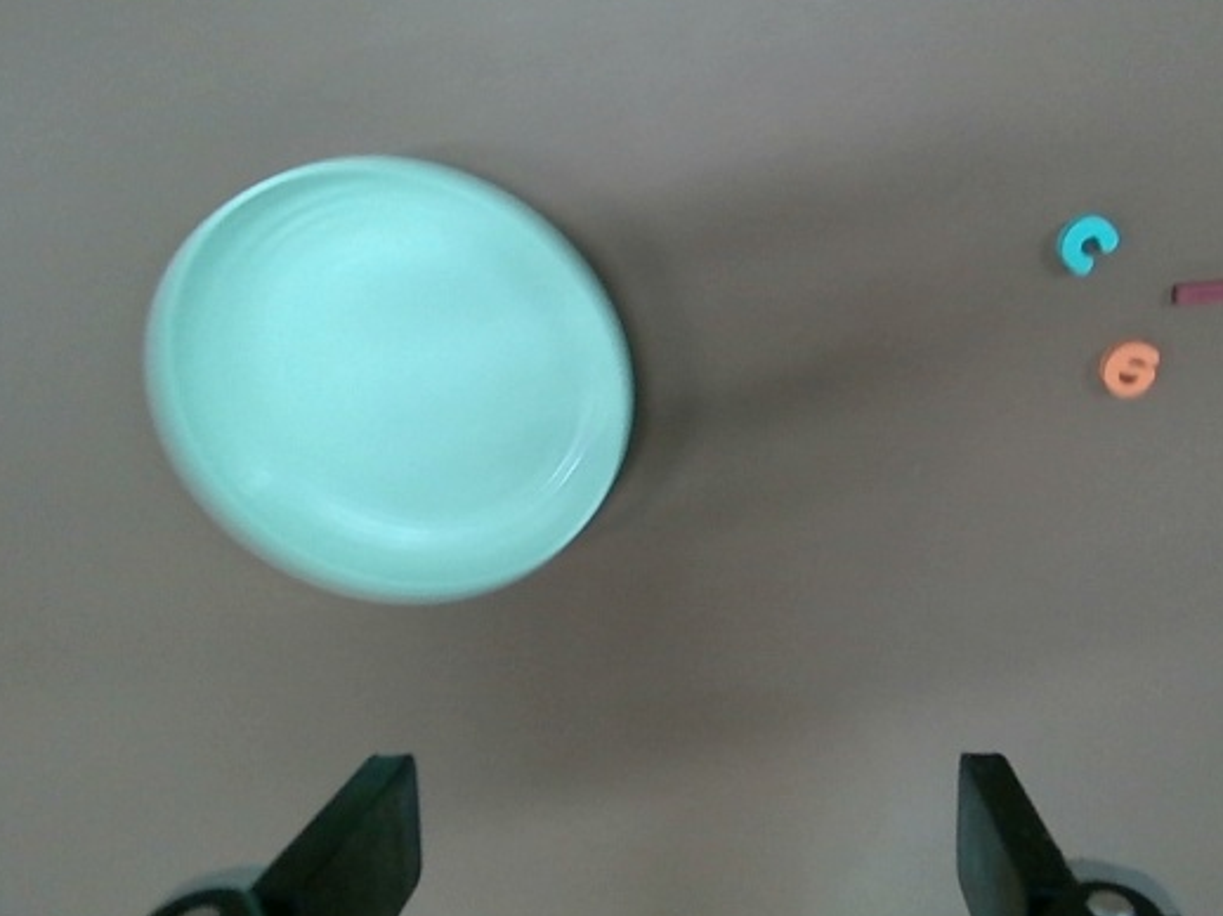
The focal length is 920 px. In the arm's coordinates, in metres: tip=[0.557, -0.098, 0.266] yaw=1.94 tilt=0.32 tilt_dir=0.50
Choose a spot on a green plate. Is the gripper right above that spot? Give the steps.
Green plate: at (388, 381)
Going straight down, the gripper lands at: (696, 330)
Gap right in the image ~ -0.137 m
Gap up in the image ~ -0.016 m
Image right, in the arm's axes = (cos(yaw), sin(yaw)) = (cos(1.94), sin(1.94)) = (-0.361, 0.933)
Image up, in the arm's axes = (-sin(yaw), cos(yaw)) = (-0.933, -0.361)
Move = gap right * image right + gap up * image up = -0.137 * (-0.361, 0.933) + (-0.016) * (-0.933, -0.361) = (0.064, -0.122) m
New position = tip + move = (0.557, -0.098) + (0.064, -0.122) = (0.621, -0.220) m
Length of the move = sqrt(0.064**2 + (-0.122)**2) = 0.138 m
Lined up (within 0.02 m)? 0.138 >= 0.02, so no
